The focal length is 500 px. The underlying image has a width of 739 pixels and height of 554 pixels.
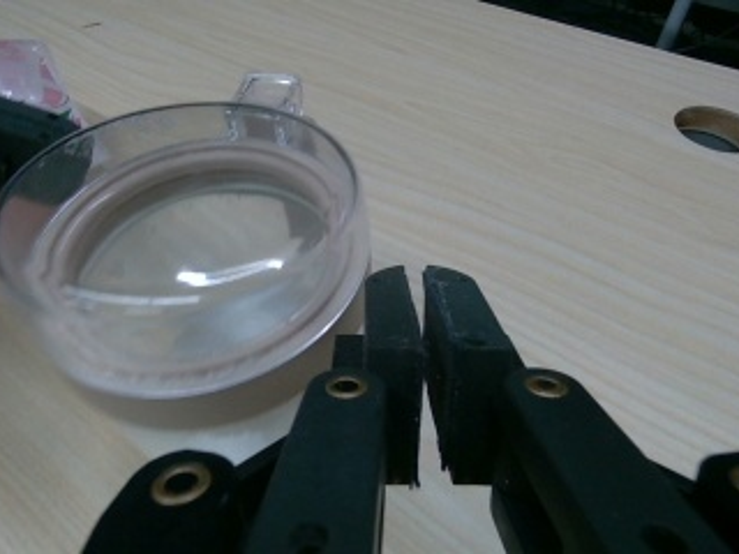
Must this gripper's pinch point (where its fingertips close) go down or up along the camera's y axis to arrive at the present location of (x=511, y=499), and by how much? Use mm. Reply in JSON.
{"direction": "down", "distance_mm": 24}

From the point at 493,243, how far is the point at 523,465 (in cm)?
19.0

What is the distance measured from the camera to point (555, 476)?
0.055 m

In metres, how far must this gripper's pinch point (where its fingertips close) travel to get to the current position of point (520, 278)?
0.133

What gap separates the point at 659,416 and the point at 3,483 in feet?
0.778

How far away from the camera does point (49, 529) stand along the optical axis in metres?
0.164

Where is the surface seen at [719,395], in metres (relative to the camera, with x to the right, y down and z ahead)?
(0.135, 0.046, 0.192)

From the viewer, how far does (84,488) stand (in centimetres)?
17.2

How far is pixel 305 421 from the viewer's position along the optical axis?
6.3 cm

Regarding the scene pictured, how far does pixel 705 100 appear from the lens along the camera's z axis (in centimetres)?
32.6

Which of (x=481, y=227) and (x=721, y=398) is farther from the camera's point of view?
(x=481, y=227)

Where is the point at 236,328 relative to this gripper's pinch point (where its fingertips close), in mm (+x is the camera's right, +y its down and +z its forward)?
(-48, 9, 35)

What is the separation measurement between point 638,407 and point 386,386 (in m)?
0.155

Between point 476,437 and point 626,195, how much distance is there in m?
0.236

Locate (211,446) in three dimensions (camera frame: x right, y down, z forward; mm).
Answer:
(-57, 61, 181)

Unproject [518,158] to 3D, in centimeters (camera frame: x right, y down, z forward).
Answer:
(8.5, -6.8, 28.7)

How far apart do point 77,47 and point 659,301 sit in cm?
42.5

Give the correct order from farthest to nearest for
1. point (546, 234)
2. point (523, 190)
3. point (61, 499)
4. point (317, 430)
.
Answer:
1. point (523, 190)
2. point (546, 234)
3. point (61, 499)
4. point (317, 430)

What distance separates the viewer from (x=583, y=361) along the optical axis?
20.3 cm

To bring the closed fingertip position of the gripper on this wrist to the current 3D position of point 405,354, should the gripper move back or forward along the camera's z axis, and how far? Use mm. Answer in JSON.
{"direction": "back", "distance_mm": 37}

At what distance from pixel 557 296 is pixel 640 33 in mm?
1833

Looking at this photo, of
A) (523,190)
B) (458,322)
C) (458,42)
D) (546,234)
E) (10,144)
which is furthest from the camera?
(458,42)

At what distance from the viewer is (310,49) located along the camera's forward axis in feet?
1.217

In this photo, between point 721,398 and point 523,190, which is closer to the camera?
point 721,398

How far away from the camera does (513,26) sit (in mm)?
396

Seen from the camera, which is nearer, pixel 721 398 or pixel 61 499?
pixel 61 499

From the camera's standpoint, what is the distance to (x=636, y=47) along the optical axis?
37.3 cm
